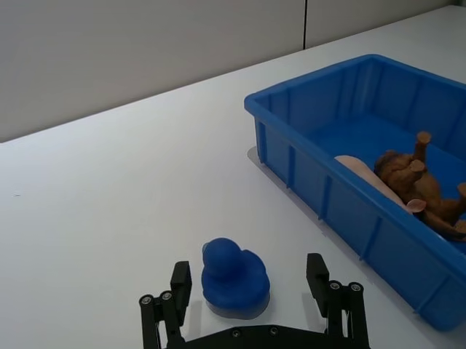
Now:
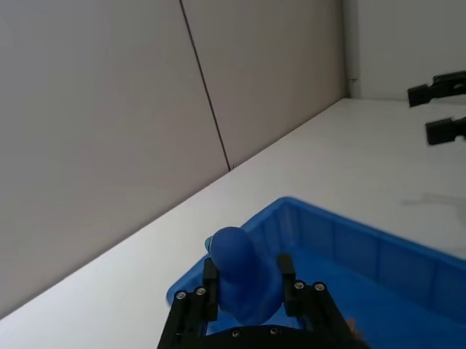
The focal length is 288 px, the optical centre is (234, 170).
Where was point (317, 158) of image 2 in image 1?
[402, 53]
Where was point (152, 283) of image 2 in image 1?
[217, 115]
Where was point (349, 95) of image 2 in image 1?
[460, 3]
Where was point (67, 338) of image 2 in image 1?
[140, 136]
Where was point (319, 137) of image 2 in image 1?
[409, 37]
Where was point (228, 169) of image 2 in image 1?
[303, 48]
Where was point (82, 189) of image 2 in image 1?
[166, 16]
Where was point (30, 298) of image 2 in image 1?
[108, 108]
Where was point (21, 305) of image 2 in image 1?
[100, 110]
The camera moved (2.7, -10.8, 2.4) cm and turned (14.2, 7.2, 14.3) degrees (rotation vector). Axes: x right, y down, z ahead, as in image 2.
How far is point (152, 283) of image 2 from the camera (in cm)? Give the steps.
In image 1: (217, 115)
Lens distortion: small
Without the rotation = (217, 115) rotated by (-14.2, -7.2, -14.3) degrees = (177, 197)
Shift in y = 197 - 283 = -86 px
Pixels from centre = 197 - 170 = 27 px
Depth = (focal length * move down - pixels from centre * move ahead) / shift = (288 * (-10.8) - 27 * 2.4) / (-86) = (-3110.4 - 64.8) / (-86) = -3175.2 / (-86) = 36.9 cm
